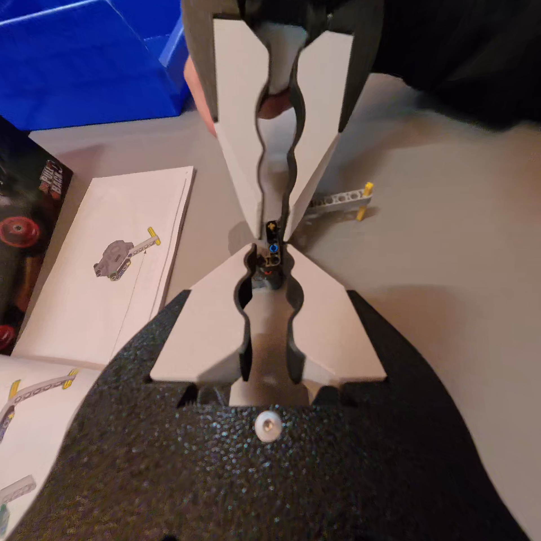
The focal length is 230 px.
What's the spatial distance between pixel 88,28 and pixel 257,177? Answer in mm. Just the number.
229
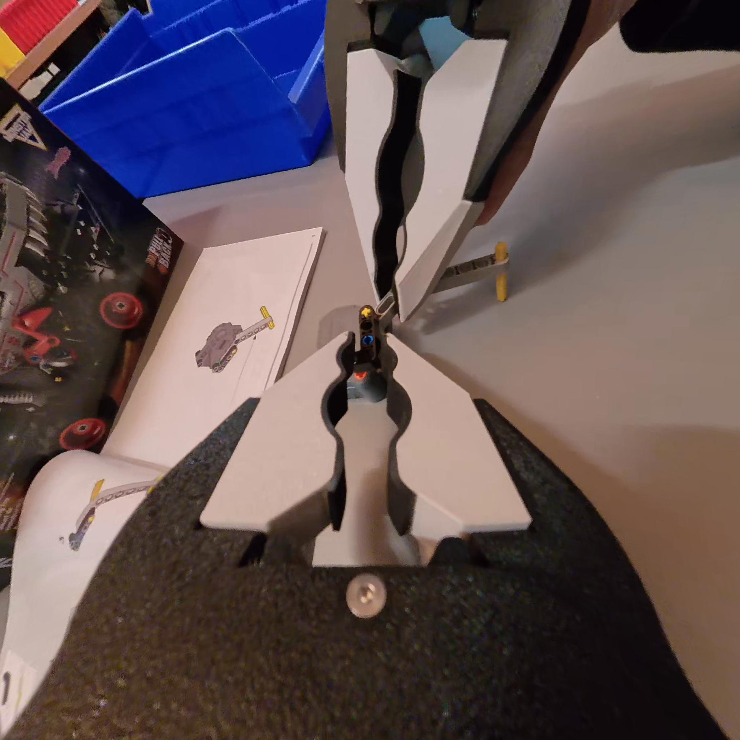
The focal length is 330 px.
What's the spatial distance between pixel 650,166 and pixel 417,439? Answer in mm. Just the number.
214
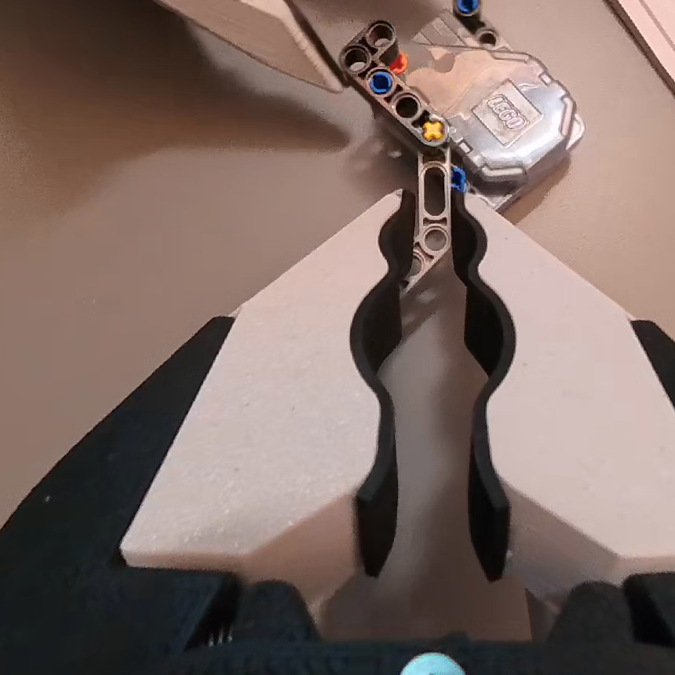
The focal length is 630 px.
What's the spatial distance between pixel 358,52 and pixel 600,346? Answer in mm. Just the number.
91
